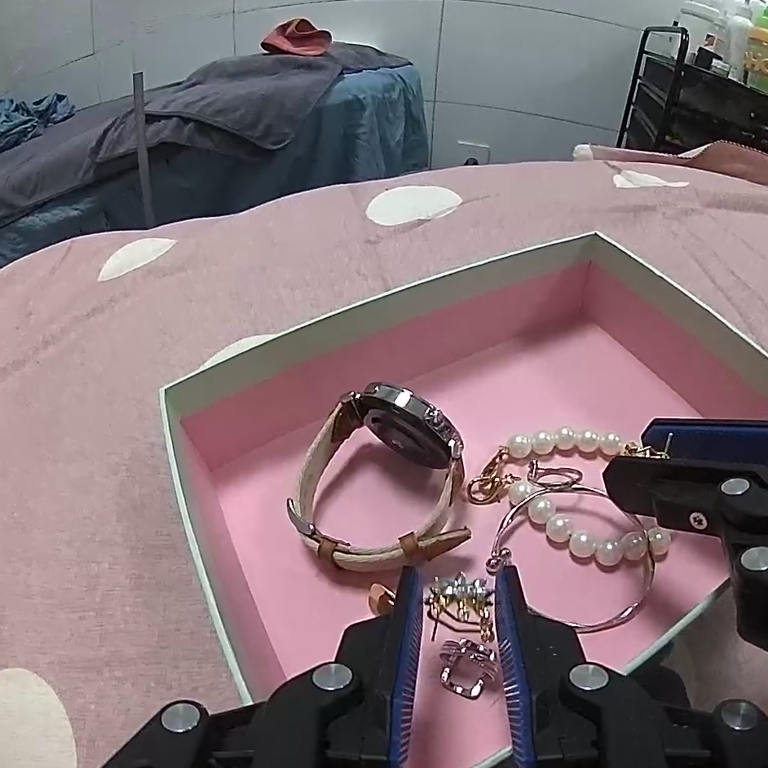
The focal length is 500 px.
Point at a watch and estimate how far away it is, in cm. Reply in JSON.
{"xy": [408, 423], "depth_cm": 16.0}
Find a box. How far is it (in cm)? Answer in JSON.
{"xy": [553, 335], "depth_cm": 23.5}
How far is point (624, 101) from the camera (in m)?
0.980
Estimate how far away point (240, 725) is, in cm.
7.0
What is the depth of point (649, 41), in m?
0.803
